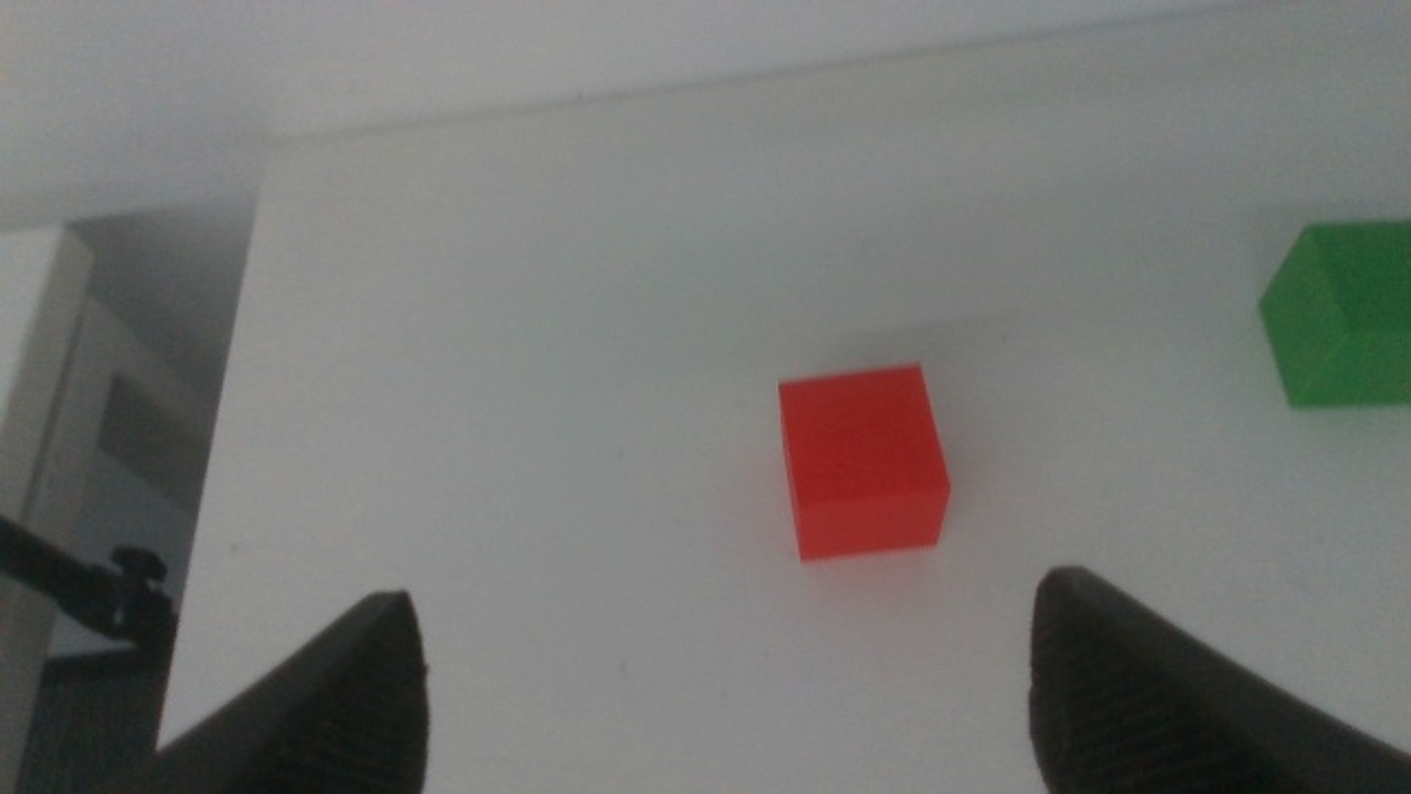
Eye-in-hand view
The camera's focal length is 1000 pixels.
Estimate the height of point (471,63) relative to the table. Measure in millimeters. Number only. 31
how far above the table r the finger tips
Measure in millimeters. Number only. 233
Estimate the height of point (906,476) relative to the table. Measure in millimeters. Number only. 50
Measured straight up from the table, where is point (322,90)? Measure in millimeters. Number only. 29
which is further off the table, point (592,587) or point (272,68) point (272,68)
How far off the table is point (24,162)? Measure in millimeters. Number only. 16
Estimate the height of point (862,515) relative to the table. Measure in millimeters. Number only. 35
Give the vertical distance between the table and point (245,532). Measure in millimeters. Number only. 0
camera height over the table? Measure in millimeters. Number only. 350
